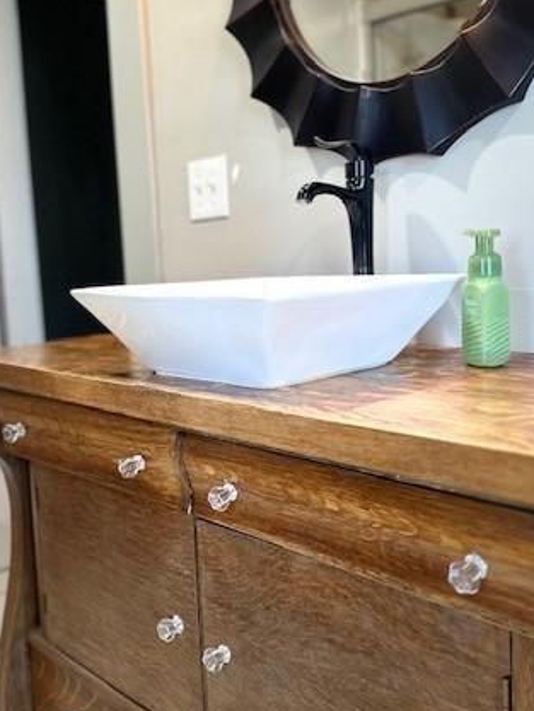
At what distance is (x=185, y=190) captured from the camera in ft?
5.54

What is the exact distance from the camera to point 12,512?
1.41 m

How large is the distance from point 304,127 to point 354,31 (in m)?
0.18

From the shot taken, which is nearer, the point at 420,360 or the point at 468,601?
the point at 468,601

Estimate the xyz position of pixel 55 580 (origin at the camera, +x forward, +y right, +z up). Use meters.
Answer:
(1.35, -0.36, -0.39)

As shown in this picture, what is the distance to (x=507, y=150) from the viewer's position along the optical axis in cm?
114

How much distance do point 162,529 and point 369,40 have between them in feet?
2.81

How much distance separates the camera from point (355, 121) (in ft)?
4.26

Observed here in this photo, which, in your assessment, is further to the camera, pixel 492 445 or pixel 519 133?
pixel 519 133

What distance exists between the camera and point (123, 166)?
71.6 inches

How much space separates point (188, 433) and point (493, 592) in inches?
16.6

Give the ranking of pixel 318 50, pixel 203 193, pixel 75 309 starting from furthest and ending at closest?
pixel 75 309 → pixel 203 193 → pixel 318 50

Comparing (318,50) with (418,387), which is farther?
(318,50)

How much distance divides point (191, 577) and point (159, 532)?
8 cm

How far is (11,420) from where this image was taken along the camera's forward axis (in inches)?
52.3

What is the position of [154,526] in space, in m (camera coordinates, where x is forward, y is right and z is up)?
(1.09, -0.16, -0.24)

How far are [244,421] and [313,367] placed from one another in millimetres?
144

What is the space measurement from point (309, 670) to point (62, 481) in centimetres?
57

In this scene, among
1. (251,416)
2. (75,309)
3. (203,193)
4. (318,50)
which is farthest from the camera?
(75,309)

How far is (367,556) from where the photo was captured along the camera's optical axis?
0.78 metres

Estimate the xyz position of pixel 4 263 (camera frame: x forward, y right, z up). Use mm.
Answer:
(2462, -836, 293)

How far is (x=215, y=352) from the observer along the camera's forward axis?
3.06 feet

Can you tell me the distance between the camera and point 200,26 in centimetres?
159
